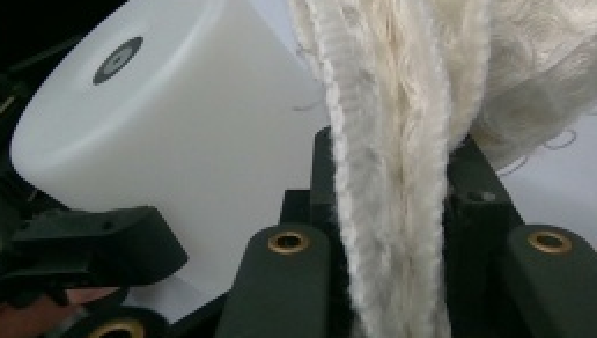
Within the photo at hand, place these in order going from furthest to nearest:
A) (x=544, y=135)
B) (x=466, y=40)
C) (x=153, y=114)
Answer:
(x=153, y=114)
(x=544, y=135)
(x=466, y=40)

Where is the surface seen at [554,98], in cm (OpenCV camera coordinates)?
(5.1, -1.4, 9.5)

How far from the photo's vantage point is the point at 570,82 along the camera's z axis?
0.305ft

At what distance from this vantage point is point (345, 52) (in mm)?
75

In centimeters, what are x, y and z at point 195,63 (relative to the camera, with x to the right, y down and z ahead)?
(-2.8, -3.0, 14.2)

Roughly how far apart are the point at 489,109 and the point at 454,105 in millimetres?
22

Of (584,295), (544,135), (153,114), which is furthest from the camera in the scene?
(153,114)

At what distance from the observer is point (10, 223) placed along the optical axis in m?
0.167

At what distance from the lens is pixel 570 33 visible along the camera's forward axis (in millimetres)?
92

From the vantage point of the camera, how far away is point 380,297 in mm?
73

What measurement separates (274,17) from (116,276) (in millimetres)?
310

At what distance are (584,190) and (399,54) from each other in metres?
0.132

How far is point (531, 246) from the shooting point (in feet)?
0.225

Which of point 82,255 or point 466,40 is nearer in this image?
point 466,40

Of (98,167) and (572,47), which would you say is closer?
(572,47)

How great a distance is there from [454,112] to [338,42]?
23 millimetres

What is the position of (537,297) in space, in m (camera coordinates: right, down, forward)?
(0.029, 0.016, 0.059)

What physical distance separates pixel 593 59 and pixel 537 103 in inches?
0.52

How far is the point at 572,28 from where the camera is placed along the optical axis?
0.092 meters

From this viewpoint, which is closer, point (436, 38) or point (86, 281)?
point (436, 38)

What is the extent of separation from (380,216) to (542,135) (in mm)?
53

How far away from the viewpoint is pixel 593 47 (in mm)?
91

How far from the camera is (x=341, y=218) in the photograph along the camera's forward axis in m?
0.074
